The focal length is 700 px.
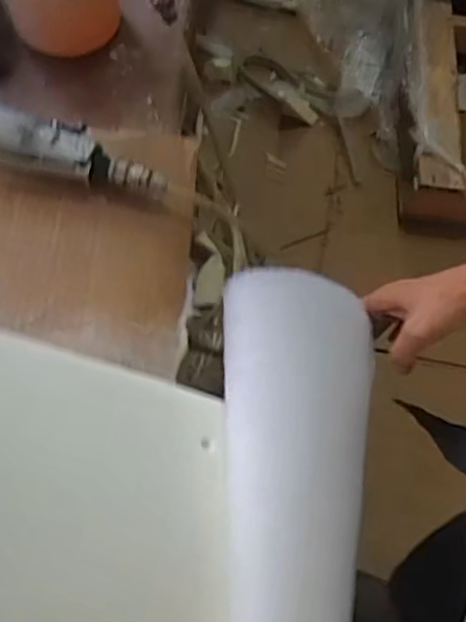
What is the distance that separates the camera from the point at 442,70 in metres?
1.582

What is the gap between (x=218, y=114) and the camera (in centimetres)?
158.4

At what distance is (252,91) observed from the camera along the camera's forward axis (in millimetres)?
1589

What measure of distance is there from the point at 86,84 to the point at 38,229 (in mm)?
174

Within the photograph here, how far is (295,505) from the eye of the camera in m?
0.549

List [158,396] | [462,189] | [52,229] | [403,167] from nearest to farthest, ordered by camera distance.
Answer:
[158,396]
[52,229]
[462,189]
[403,167]

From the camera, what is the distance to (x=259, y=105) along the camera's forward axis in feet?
5.206

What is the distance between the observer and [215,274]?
55.81 inches

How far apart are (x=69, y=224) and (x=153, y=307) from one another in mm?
105

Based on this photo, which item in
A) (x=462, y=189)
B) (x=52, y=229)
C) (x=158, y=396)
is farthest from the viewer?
(x=462, y=189)

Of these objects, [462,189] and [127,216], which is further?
[462,189]

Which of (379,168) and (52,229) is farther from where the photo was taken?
(379,168)

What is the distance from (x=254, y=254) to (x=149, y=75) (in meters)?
0.795

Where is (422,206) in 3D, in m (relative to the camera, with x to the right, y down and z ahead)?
(0.384, -0.212, 1.418)

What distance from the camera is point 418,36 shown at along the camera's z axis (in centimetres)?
158.6

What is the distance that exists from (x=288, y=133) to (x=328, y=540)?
46.65 inches

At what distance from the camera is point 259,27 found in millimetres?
1681

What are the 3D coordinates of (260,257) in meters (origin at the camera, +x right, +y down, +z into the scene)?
(0.057, -0.113, 1.464)

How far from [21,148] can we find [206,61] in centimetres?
118.2

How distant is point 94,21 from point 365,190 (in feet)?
3.223

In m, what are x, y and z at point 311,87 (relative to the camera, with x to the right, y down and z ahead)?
(0.184, -0.522, 1.613)

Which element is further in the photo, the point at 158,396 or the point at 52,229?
the point at 52,229

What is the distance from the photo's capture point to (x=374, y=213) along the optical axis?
4.977ft
